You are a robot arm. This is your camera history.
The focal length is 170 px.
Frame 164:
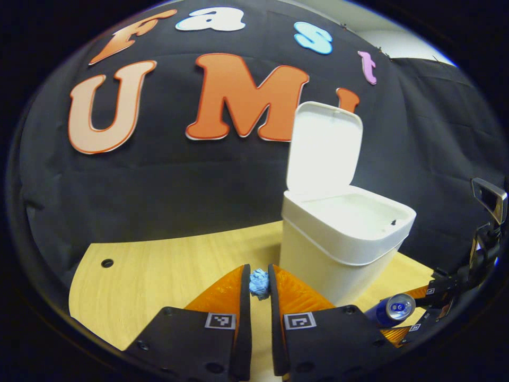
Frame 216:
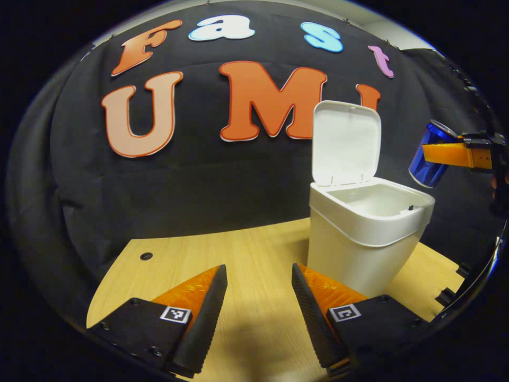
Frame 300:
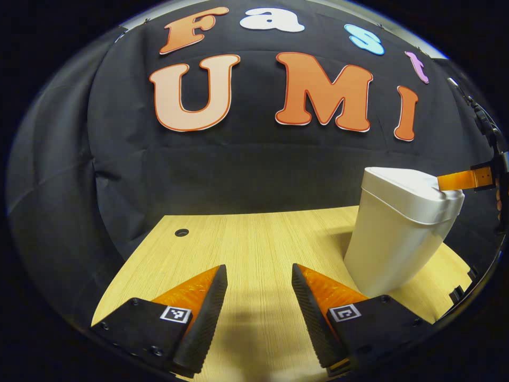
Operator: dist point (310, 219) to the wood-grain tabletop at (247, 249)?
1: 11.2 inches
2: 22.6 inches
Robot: 1
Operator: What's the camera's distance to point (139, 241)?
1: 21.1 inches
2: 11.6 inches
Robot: 1
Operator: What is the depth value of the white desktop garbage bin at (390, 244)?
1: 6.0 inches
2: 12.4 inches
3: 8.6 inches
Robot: 3
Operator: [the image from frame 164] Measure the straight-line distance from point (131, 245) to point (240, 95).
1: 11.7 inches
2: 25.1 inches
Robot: 2
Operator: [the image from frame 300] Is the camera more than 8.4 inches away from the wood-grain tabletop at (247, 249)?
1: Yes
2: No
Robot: 1
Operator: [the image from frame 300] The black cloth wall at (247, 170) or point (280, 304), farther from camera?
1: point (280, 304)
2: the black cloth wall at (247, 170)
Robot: 2
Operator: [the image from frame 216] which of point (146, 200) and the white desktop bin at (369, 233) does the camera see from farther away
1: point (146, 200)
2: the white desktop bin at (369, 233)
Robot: 1
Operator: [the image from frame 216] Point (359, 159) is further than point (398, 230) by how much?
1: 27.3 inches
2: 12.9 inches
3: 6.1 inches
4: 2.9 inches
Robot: 3
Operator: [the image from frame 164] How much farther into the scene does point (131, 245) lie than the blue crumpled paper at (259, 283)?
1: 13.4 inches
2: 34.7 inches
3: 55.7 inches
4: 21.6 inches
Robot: 1
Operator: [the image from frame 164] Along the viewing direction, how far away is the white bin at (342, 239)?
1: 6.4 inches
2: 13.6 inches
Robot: 1
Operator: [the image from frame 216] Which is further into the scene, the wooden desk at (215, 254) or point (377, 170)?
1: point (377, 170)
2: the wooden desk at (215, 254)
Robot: 1
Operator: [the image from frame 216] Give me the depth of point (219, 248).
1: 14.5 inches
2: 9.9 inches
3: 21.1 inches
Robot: 3
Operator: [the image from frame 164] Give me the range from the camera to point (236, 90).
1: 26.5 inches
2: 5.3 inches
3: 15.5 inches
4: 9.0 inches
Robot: 3
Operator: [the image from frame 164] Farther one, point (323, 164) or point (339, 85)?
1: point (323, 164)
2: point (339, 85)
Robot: 2
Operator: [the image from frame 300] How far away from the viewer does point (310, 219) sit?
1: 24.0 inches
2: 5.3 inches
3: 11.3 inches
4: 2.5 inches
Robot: 1
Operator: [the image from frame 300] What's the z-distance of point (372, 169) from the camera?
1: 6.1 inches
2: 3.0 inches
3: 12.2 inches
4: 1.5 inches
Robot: 3
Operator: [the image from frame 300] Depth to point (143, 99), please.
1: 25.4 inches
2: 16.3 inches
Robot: 2
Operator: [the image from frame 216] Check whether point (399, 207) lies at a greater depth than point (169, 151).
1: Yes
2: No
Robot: 2
